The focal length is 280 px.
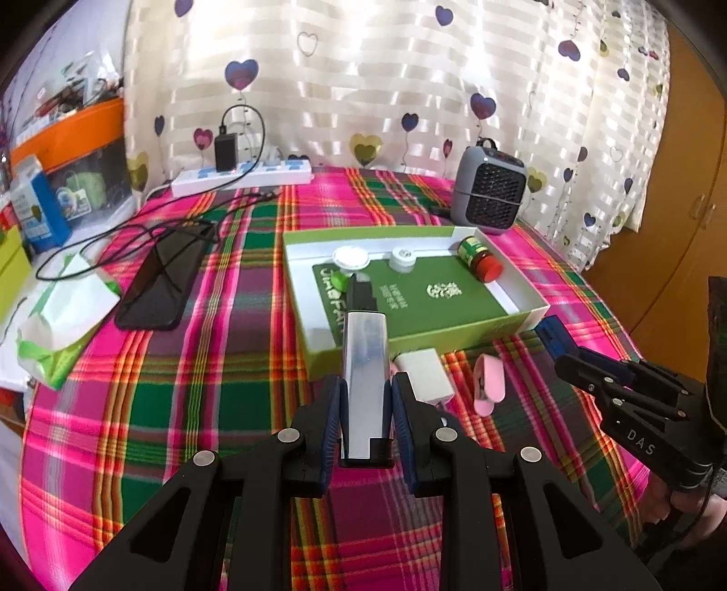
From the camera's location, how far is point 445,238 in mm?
330

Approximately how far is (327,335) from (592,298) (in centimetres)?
41.5

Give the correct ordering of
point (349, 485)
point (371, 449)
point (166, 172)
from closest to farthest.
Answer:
point (371, 449)
point (349, 485)
point (166, 172)

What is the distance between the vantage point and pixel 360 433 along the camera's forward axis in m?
0.108

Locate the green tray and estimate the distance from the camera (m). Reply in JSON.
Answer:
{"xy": [409, 337], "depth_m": 0.187}

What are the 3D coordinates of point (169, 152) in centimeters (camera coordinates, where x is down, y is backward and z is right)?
(-32.1, -40.6, -39.8)

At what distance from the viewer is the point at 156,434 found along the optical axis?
139 mm

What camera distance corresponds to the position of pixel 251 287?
9.83 inches

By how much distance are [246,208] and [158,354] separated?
0.259 metres

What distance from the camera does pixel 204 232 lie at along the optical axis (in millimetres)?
288

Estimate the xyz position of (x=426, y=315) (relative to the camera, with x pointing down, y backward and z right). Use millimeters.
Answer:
(6, -254, 58)

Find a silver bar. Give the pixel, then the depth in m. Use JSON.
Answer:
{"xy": [365, 373], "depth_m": 0.125}

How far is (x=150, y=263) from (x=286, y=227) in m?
0.173

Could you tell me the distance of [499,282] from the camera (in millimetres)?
308

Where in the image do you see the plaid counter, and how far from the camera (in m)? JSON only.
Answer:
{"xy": [204, 387], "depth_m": 0.173}

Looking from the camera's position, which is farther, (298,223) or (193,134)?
(193,134)

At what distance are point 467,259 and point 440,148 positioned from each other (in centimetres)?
38.5

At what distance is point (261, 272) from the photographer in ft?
0.873

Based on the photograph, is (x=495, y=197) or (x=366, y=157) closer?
(x=495, y=197)

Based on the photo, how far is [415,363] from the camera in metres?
0.192
